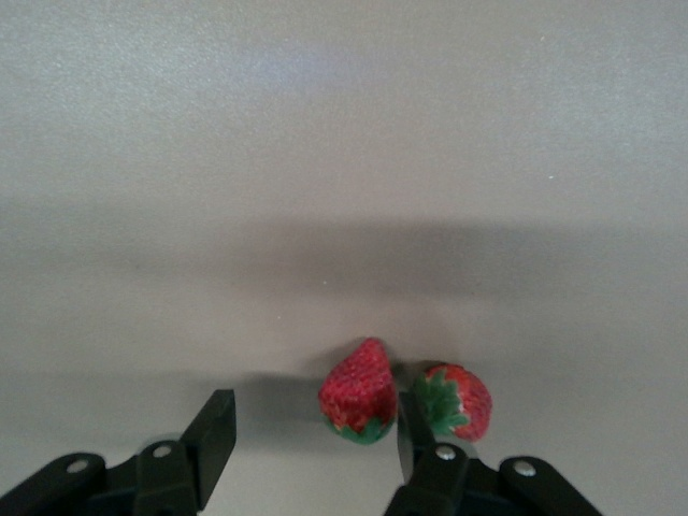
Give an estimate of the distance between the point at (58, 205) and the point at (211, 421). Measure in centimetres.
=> 9.9 centimetres.
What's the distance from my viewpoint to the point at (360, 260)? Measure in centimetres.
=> 16.6 centimetres.
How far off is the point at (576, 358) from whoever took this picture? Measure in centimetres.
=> 18.3 centimetres.
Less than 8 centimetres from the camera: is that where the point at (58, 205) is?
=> No.
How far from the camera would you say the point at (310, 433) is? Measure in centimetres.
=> 18.2 centimetres.
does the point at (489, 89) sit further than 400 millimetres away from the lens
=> No.
